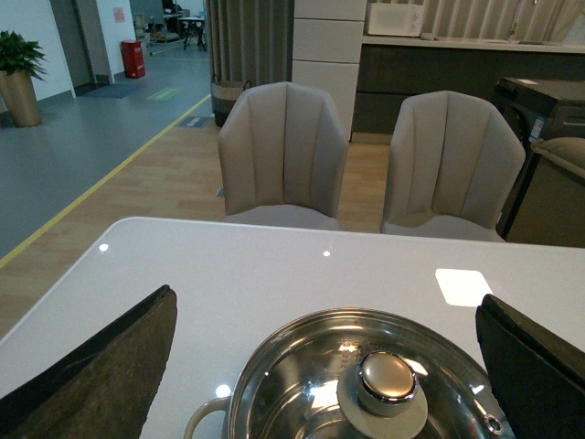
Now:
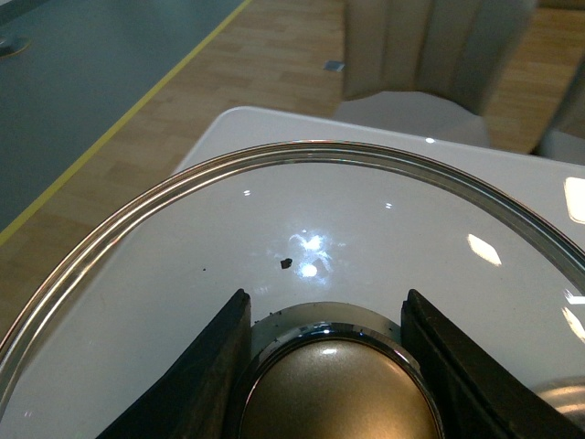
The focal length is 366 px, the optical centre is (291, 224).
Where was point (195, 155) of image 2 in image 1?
[89, 254]
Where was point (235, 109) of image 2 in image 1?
[125, 219]
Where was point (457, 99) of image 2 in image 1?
[316, 207]
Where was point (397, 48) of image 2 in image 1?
[264, 174]
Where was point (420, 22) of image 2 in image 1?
[278, 155]
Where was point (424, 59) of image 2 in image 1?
[286, 180]
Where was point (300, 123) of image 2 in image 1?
[179, 226]
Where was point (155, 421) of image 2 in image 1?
on the gripper
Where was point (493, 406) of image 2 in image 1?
on the gripper
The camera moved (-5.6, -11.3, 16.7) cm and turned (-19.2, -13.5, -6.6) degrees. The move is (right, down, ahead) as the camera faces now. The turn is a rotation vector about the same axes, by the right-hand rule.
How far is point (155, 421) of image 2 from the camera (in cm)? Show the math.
In image 1: it moves with the camera, so can't triangulate
Estimated depth ≈ 5.7 cm
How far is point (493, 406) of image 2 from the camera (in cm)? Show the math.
In image 1: it moves with the camera, so can't triangulate
Estimated depth ≈ 6.1 cm
